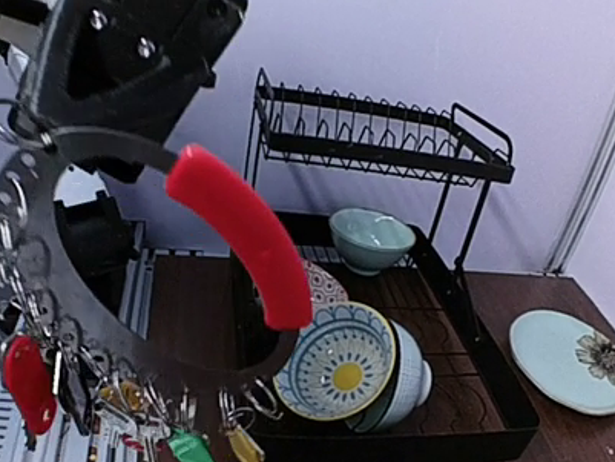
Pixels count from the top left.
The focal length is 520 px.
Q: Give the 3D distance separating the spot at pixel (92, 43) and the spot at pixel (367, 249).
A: 52.7 centimetres
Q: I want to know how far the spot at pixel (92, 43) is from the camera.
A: 17.0 centimetres
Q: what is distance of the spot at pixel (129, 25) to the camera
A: 17.9 centimetres
